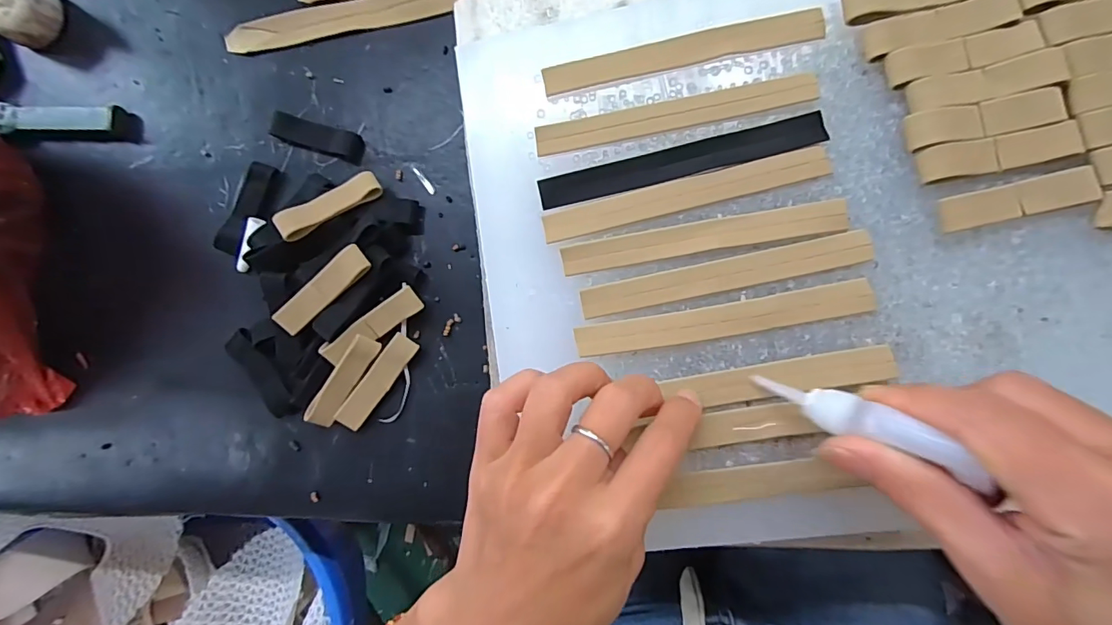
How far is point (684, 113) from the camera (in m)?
0.227
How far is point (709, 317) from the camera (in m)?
0.216
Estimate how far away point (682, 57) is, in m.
0.226
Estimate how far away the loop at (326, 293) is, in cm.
27.2
